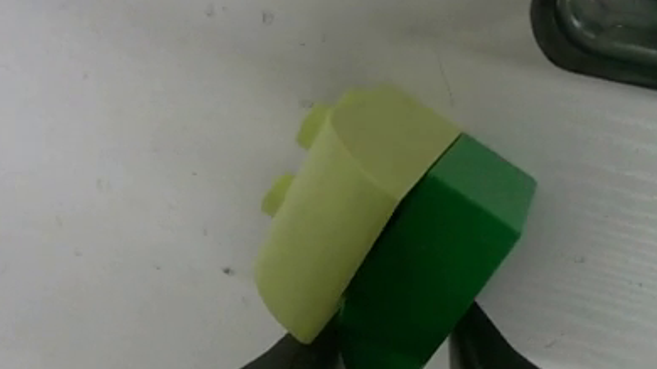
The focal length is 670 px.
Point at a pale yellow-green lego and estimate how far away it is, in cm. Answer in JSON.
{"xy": [373, 144], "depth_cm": 10.8}
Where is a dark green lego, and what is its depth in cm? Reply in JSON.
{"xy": [459, 223], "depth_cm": 11.0}
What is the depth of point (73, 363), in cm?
19.1
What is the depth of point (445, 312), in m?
0.12
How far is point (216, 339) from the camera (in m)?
0.17
